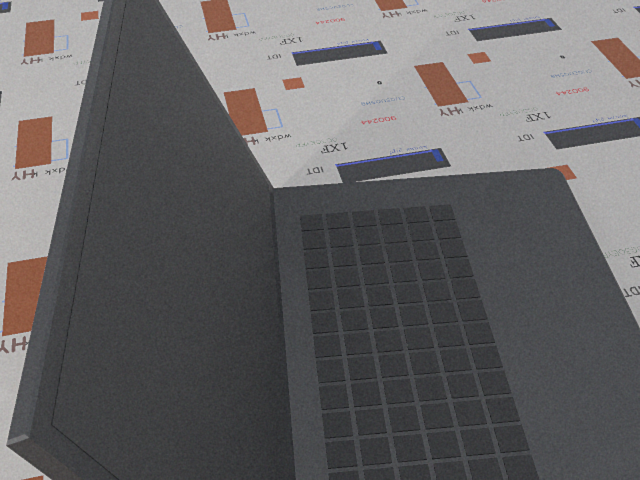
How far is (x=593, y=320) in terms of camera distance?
508 mm

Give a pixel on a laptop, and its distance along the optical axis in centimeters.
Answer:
(308, 308), 51.9 centimeters

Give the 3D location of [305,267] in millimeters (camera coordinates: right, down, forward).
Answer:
(-10, 19, 546)

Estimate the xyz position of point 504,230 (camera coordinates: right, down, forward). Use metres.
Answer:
(0.131, -0.007, 0.570)

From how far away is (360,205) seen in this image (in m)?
0.592

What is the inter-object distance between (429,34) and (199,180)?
0.422 meters

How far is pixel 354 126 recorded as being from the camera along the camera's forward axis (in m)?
0.684

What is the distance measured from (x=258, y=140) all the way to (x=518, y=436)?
33.8cm

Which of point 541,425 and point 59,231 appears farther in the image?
point 541,425

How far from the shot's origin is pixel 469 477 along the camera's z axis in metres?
0.430

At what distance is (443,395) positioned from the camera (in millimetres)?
467

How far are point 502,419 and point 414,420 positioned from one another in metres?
0.050

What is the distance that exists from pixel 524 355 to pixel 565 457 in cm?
7.1

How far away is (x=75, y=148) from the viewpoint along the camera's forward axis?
333 millimetres

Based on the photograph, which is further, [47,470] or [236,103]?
[236,103]

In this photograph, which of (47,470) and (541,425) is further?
(541,425)

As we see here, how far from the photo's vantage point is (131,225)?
1.134 ft

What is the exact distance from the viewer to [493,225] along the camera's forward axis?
0.574m
